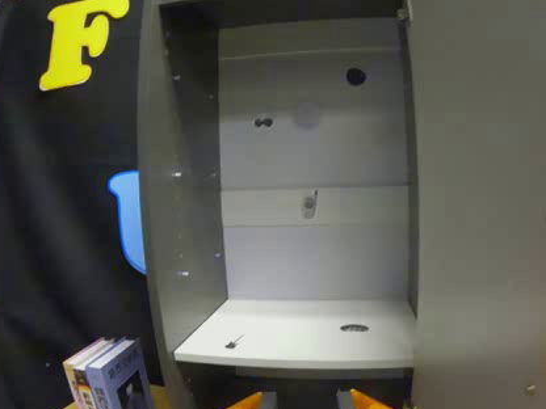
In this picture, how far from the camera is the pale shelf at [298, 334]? ~57.9 centimetres
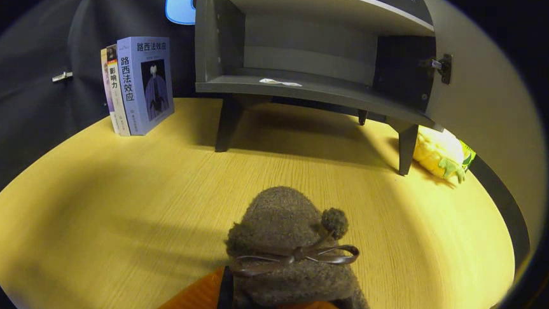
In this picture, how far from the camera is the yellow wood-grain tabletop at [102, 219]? ~16.6 centimetres
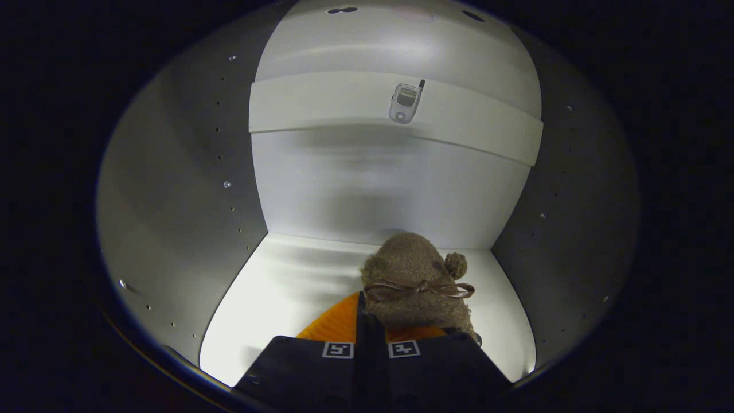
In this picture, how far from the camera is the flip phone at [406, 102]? ~14.0 centimetres
